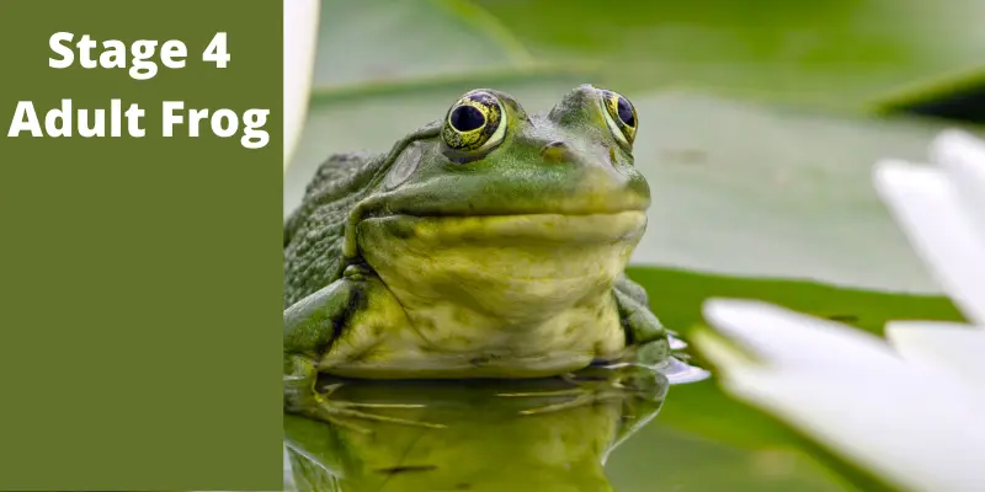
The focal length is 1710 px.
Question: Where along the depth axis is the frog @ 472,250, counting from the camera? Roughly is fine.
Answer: 36cm.

